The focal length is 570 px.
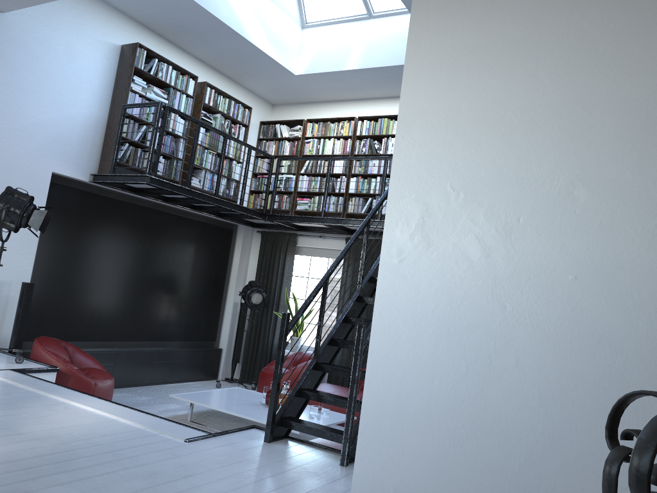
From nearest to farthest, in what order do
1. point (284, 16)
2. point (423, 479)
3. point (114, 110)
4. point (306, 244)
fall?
point (423, 479) < point (114, 110) < point (284, 16) < point (306, 244)

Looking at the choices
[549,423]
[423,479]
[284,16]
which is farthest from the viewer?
[284,16]

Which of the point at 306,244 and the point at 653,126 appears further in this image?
the point at 306,244

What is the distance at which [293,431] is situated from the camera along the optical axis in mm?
5239

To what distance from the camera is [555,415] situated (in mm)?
2447

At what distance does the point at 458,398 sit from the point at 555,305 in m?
0.62

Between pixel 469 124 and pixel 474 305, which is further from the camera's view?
pixel 469 124

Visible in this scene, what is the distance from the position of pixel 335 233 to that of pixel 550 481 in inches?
245

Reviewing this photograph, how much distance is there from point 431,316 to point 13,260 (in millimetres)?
4863

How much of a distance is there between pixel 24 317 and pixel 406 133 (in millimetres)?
4682

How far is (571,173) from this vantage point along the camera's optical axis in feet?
8.50

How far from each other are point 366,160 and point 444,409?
5.77 metres

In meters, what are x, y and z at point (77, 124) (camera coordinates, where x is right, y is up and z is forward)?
(-2.84, 1.12, 6.42)

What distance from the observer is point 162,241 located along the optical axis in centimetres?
776

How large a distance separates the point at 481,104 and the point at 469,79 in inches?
6.2

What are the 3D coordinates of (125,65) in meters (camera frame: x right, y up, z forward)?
(-2.42, 1.89, 6.77)

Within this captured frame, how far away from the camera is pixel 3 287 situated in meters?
5.80

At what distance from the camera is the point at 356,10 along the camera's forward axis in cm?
765

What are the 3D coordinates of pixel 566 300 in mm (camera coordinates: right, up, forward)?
(1048, -340, 2507)

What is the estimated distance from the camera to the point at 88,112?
6.54m

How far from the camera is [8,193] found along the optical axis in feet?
16.9

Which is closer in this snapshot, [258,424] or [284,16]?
[258,424]

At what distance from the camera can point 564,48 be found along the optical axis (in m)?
2.71
